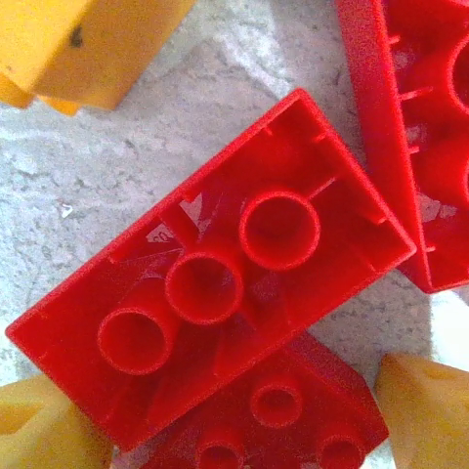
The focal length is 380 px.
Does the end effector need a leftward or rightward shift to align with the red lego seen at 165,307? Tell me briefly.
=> My answer: left.
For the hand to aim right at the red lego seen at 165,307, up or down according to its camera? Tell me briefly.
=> Should be up.
